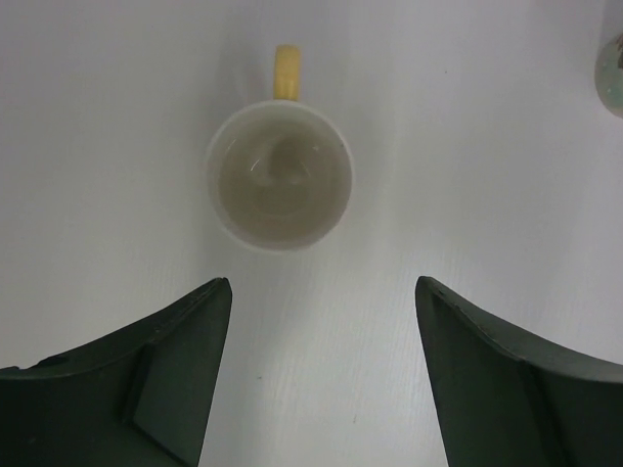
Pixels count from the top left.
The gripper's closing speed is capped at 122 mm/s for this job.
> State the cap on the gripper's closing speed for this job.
122 mm/s
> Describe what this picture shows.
A mug with a yellow handle is seen from above on a pale surface, with two dark gripper fingers in the lower corners and part of another rounded object at the upper right edge.
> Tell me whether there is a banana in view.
No, there is no banana in view.
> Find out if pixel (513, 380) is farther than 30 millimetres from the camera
Yes
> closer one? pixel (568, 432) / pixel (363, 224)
Pixel (568, 432)
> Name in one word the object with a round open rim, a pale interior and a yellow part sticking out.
Mug
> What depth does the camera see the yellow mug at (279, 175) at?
About 308 millimetres
